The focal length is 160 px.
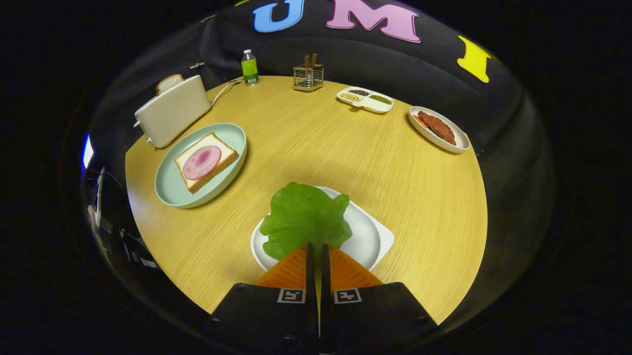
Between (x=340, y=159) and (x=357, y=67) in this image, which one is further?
(x=357, y=67)

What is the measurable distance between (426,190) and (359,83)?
551 mm

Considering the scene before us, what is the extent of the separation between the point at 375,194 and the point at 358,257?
11.3cm

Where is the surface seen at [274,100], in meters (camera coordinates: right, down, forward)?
(-0.142, -0.292, 0.419)

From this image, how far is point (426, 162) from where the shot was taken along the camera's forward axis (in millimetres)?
282

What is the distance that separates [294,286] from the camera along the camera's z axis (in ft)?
0.27

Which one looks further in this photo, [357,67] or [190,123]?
[357,67]

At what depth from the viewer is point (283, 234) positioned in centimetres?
17.1

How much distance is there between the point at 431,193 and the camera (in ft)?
0.80

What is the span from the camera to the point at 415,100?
0.47 metres

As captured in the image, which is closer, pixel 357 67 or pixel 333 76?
pixel 357 67

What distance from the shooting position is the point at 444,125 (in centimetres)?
33.0

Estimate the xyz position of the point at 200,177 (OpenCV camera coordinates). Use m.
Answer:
(-0.207, -0.014, 0.223)

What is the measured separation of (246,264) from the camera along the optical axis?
0.18 metres

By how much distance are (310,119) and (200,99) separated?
1.182ft

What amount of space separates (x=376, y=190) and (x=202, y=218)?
291 mm

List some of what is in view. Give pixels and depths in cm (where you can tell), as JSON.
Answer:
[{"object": "round wooden table", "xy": [316, 148], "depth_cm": 29.6}, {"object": "cream toaster", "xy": [173, 111]}, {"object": "pale green plate", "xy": [170, 190]}, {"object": "wire holder", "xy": [308, 76]}, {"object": "green lettuce leaf", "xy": [303, 219]}, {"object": "white tray", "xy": [368, 239], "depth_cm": 19.2}]

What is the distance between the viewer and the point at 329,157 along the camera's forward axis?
0.28 meters
